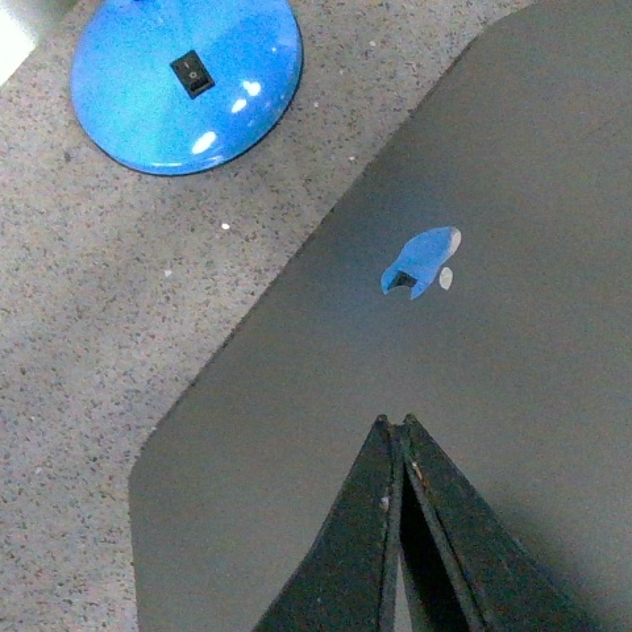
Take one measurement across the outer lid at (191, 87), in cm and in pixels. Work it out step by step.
Real size ≈ 13.5 cm
Opposite edges: (71, 87), (296, 87)
Apparent size = 296 - 71 = 225 px
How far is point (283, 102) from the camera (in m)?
0.293
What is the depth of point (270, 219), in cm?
28.5
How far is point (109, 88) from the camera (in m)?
0.295
